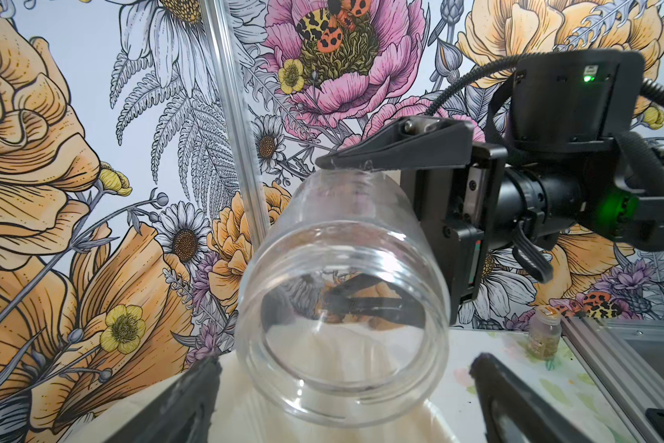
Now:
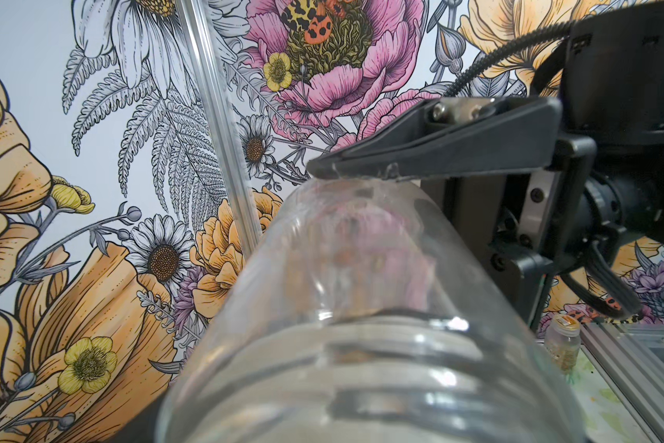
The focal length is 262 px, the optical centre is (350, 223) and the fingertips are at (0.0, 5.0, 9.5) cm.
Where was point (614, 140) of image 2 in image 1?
[546, 148]
